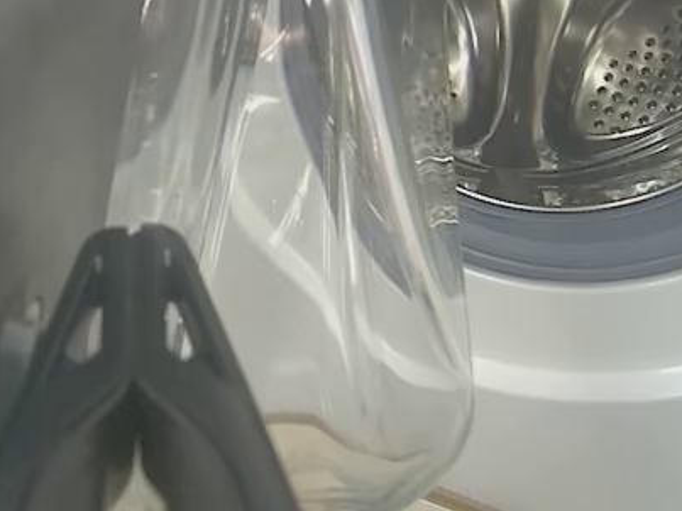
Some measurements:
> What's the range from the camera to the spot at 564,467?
About 608mm from the camera.
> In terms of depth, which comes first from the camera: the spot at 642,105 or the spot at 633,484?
It looks like the spot at 642,105 is nearer.
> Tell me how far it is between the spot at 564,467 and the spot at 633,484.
About 41mm apart.
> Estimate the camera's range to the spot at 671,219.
Depth: 529mm.
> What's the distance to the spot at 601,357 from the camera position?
Its depth is about 579mm.
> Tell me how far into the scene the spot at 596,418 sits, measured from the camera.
It's 582mm away.
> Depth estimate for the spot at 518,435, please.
It's roughly 601mm from the lens.
